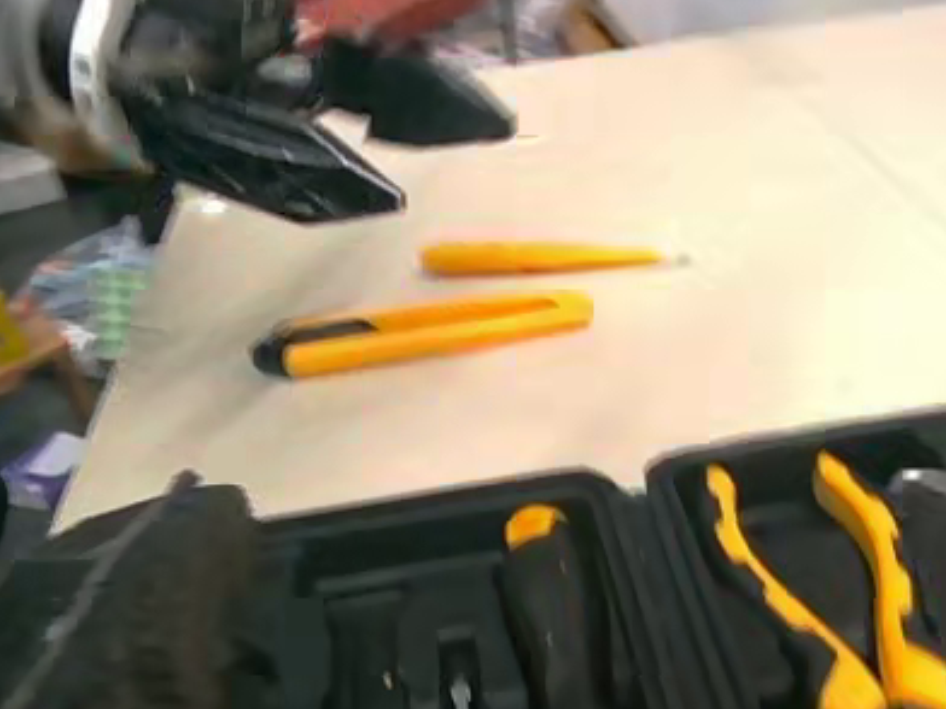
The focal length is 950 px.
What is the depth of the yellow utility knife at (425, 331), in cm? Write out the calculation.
True size ≈ 14.1 cm
Endpoints: (254, 359), (592, 304)
Apparent size = sqrt((592 - 254)^2 + (359 - 304)^2) = 342 px
Distance = focal length * true size / apparent size = 950 * 14.1 / 342 = 39.2 cm
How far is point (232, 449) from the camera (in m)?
0.351
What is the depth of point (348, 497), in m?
0.324
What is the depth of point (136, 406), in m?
0.382
